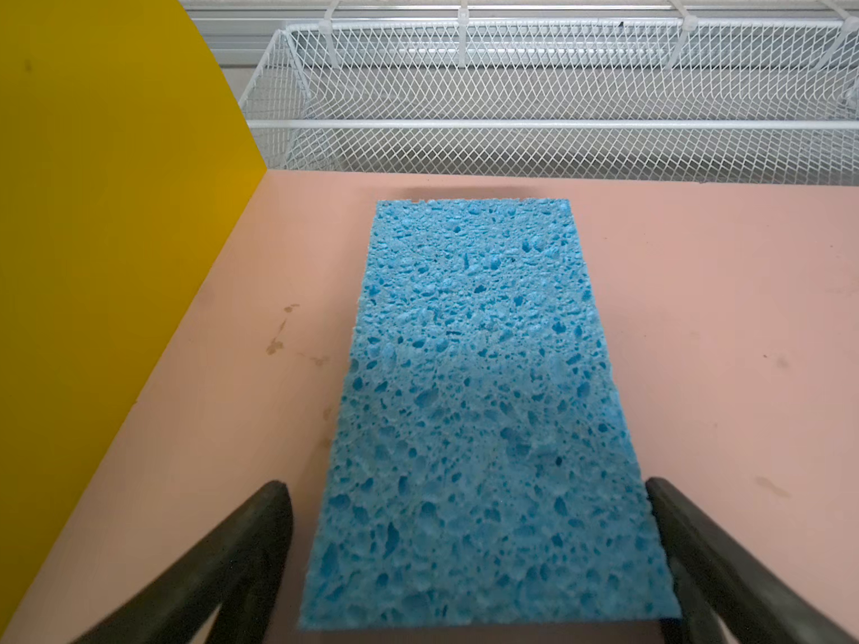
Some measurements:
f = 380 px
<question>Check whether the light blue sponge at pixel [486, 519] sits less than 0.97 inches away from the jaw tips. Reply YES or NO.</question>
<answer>YES</answer>
